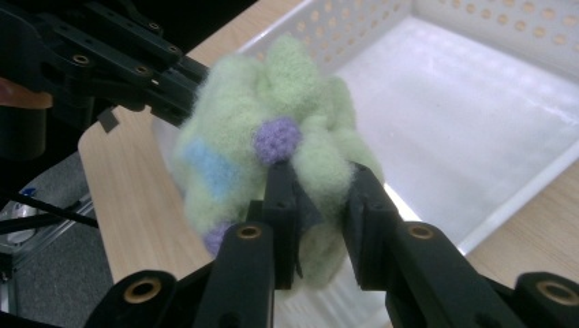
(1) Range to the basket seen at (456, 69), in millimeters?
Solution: 265 mm
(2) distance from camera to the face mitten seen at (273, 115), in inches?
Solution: 3.7 in
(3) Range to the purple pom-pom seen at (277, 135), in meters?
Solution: 0.087 m
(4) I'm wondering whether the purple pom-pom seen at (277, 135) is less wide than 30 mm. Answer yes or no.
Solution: yes
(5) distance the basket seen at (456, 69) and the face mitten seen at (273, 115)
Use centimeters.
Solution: 24.2 cm
